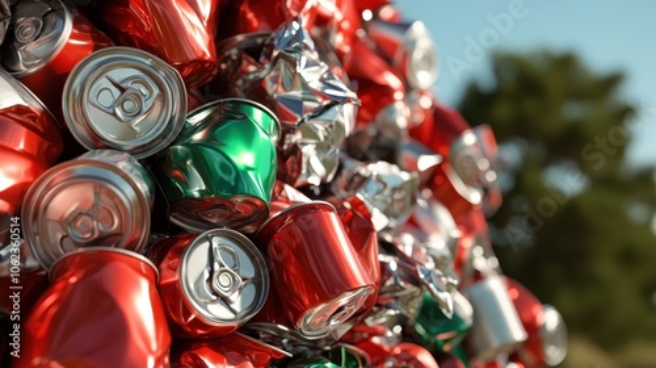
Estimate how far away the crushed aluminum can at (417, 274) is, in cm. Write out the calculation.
Edges: (379, 242), (453, 307)
Real size ~ 5.4 cm
Size in pixels = sqrt((453 - 379)**2 + (307 - 242)**2) = 98 px
Focal length ~ 1490 px
Depth = focal length * real size / size in pixels = 1490 * 5.4 / 98 = 82.1 cm
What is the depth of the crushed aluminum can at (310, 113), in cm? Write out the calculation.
Edges: (282, 25), (331, 180)
Real size ~ 8.4 cm
Size in pixels = sqrt((331 - 282)**2 + (180 - 25)**2) = 163 px
Depth = focal length * real size / size in pixels = 1490 * 8.4 / 163 = 76.8 cm
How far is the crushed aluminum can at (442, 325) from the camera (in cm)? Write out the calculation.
Edges: (454, 292), (454, 347)
Real size ~ 3.3 cm
Size in pixels = 347 - 292 = 55 px
Depth = focal length * real size / size in pixels = 1490 * 3.3 / 55 = 89.4 cm
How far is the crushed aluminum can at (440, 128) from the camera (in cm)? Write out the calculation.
Edges: (455, 110), (426, 145)
Real size ~ 3.0 cm
Size in pixels = sqrt((455 - 426)**2 + (145 - 110)**2) = 45 px
Depth = focal length * real size / size in pixels = 1490 * 3.0 / 45 = 99.3 cm
